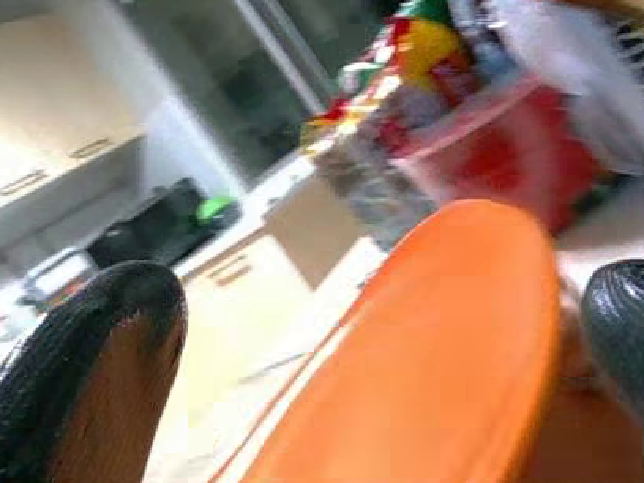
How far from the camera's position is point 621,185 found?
347mm

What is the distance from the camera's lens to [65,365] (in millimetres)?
68

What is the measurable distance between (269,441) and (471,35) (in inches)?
12.05

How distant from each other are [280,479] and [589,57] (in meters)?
0.233

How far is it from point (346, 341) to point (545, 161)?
143mm

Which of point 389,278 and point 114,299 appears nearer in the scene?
point 114,299

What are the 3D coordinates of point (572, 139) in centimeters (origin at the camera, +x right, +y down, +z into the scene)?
(13.3, -5.4, 33.3)

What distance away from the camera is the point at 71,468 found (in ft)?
0.212

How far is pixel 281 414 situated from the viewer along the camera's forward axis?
33.7 centimetres

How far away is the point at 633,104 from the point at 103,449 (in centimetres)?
28.5

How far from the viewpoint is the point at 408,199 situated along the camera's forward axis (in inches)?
19.43

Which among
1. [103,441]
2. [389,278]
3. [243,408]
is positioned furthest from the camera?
[243,408]

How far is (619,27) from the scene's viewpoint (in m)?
0.266

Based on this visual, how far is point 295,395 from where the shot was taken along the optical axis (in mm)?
340

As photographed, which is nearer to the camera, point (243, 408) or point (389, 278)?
point (389, 278)

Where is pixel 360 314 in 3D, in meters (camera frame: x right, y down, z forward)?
(0.020, 0.038, 0.330)

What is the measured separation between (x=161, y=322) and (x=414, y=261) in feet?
0.737

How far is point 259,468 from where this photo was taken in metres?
0.307

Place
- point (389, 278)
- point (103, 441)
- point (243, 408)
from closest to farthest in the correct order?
point (103, 441)
point (389, 278)
point (243, 408)

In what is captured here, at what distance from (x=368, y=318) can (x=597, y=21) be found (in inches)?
6.72

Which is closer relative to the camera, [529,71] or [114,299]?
[114,299]

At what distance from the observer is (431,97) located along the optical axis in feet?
1.471

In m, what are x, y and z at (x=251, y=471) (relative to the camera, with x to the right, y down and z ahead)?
(-0.034, 0.112, 0.310)
